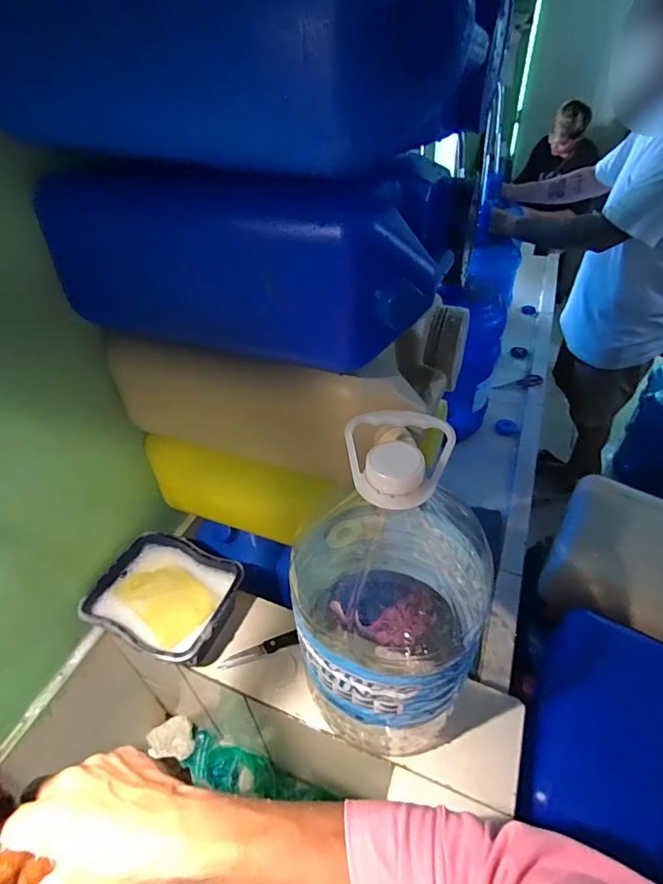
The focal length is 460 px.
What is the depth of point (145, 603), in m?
0.659
